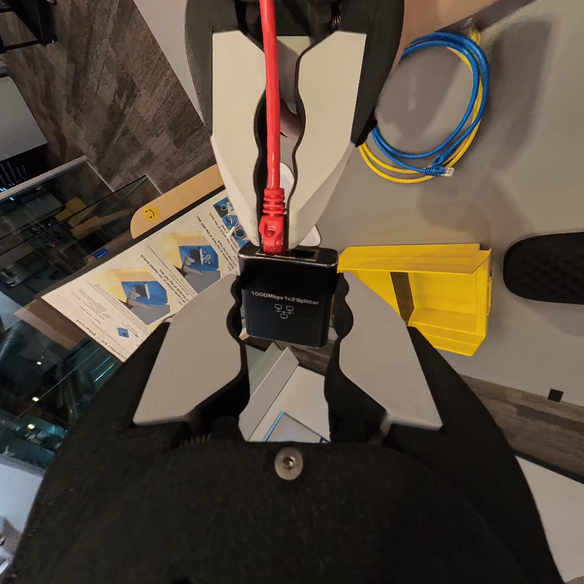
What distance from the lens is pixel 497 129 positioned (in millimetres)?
322

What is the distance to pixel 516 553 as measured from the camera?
42mm

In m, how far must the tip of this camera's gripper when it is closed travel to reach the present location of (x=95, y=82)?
2.824

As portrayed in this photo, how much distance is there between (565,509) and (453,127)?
114.03 inches

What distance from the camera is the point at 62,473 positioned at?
51 millimetres

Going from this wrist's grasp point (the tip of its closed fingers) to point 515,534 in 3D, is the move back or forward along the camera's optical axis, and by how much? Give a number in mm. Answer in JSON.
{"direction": "back", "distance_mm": 100}

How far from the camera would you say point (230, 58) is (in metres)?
0.108

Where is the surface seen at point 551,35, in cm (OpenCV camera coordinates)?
(26.8, -26.5, 25.3)

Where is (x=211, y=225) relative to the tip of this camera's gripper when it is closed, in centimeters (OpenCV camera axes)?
(-15.3, -11.9, 32.5)

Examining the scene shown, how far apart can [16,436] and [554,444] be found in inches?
211.21

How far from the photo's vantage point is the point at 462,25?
28.2 centimetres

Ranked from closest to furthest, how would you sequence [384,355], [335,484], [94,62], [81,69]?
[335,484] < [384,355] < [94,62] < [81,69]

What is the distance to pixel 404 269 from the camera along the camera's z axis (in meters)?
0.444

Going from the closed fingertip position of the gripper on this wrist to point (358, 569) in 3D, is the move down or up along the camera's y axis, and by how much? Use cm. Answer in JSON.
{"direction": "down", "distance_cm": 5.1}

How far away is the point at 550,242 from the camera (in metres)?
0.362

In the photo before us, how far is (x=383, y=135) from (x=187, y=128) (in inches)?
69.37

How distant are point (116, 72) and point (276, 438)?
394.8 cm

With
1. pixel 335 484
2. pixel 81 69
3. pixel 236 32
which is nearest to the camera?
pixel 335 484

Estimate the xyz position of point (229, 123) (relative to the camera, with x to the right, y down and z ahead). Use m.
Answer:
(-0.029, -0.078, 0.113)

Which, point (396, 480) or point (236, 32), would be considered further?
point (236, 32)

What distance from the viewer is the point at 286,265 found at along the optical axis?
0.409 ft

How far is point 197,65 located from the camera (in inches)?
4.34

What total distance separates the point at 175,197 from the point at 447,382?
1.567 ft

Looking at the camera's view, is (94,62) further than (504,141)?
Yes

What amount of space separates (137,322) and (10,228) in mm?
5316

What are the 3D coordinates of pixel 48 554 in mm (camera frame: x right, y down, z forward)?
(-40, 43, 40)

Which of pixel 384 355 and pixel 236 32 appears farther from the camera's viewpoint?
pixel 236 32
